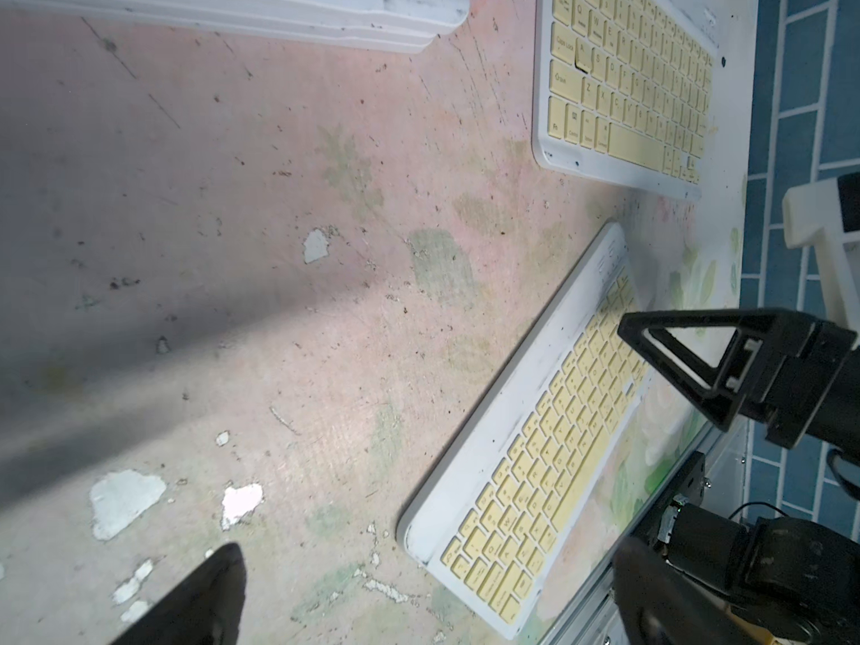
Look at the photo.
The Euclidean distance from the gripper fingertips to the yellow-keyed keypad at (511, 531) is 172 millimetres.
